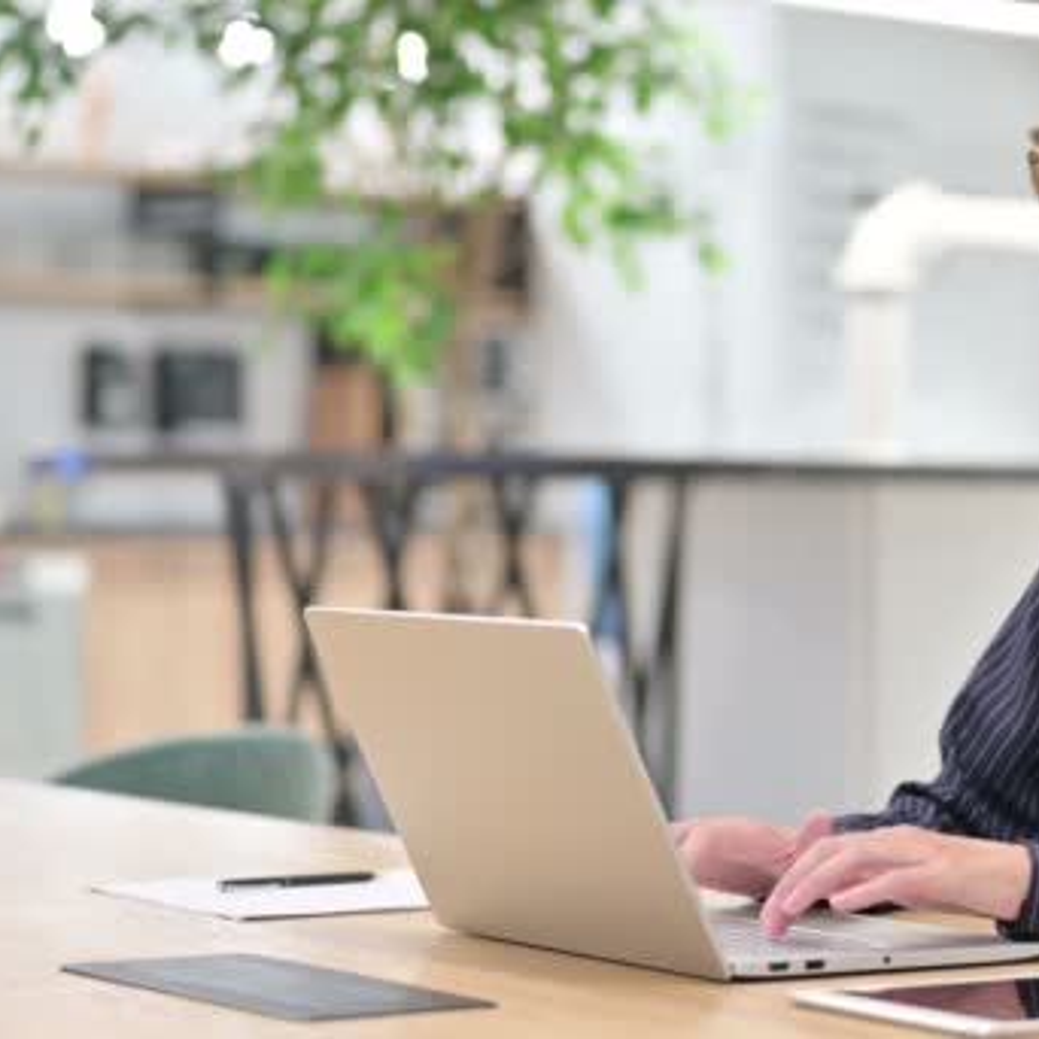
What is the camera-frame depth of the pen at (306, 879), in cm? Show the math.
Edge pixels: (217, 884), (375, 876)
True span parallel to the image plane ≈ 11.0 cm
Apparent span = √((375 − 217)² + (884 − 876)²) = 158 px
Focal length ≈ 3210 px
Distance from the camera = focal length × true span ÷ apparent span = 3210 × 11.0 ÷ 158 = 223.5 cm
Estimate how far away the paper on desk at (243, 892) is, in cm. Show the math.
Edge pixels: (110, 894), (420, 884)
True span parallel to the image plane ≈ 20.9 cm
Apparent span = √((420 − 110)² + (894 − 884)²) = 310 px
Distance from the camera = focal length × true span ÷ apparent span = 3210 × 20.9 ÷ 310 = 216.4 cm
